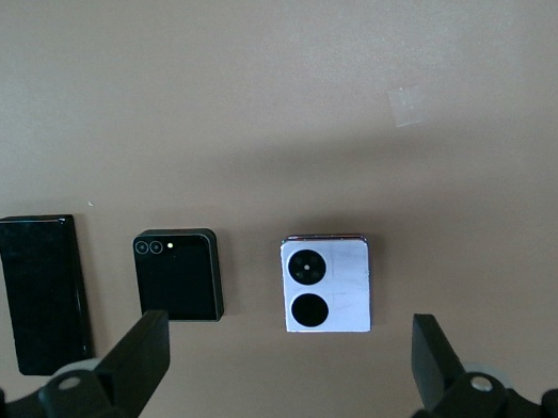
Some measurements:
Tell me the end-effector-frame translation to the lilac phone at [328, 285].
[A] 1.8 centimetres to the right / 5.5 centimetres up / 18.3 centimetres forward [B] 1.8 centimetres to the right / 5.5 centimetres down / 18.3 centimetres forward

[B]

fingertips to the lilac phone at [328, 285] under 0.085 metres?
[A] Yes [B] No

[B]

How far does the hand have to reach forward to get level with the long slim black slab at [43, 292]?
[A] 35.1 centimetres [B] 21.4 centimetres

[B]

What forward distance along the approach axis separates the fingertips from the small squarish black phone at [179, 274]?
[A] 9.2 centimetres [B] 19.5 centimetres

[B]

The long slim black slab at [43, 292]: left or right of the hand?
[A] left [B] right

[A]

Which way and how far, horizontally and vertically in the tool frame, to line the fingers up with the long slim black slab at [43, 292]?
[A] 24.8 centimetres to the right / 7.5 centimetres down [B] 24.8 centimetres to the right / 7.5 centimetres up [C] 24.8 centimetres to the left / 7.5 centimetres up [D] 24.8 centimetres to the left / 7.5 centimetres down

[D]

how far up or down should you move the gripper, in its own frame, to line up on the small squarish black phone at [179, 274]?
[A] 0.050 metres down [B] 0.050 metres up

[A]

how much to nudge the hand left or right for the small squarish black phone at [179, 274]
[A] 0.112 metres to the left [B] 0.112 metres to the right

[A]

